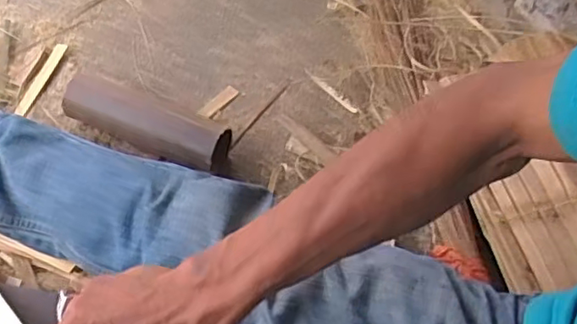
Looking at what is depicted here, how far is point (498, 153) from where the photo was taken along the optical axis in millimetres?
378

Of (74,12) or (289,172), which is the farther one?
(74,12)

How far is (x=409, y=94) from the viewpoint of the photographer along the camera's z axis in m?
0.867

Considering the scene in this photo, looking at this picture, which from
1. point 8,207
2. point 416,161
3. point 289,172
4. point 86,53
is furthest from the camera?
point 86,53

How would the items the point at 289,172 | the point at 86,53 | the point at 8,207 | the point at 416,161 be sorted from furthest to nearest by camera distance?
the point at 86,53 → the point at 289,172 → the point at 8,207 → the point at 416,161

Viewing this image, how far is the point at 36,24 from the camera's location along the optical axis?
0.949 meters

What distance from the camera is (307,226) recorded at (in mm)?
394

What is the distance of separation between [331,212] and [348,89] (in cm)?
53.4

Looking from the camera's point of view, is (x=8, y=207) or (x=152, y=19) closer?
(x=8, y=207)

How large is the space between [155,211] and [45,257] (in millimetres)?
209

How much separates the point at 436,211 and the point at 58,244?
19.09 inches

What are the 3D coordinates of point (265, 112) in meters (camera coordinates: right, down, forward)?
(-0.035, -0.075, 0.882)

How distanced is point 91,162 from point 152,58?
10.91 inches

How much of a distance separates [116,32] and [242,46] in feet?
0.697

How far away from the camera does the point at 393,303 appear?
1.682ft

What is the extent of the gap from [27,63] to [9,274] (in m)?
0.346

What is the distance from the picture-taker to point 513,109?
0.360 meters

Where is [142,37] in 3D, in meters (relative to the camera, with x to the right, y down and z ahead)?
(-0.239, -0.204, 0.948)

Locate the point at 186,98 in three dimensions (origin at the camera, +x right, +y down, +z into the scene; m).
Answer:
(-0.155, -0.097, 0.886)

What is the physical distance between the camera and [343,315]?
0.526 m

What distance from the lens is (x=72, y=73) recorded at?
2.961 ft

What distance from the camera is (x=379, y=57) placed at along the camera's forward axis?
35.55 inches
